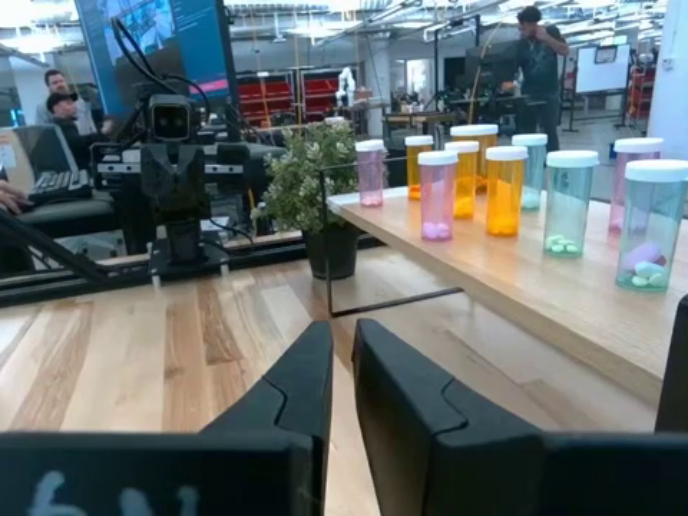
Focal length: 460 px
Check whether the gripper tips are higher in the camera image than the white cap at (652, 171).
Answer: no
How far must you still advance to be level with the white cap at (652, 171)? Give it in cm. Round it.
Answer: roughly 11 cm
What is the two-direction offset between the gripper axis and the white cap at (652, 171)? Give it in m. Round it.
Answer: 0.15 m right / 0.02 m up
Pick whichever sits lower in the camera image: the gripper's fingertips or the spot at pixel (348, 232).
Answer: the gripper's fingertips
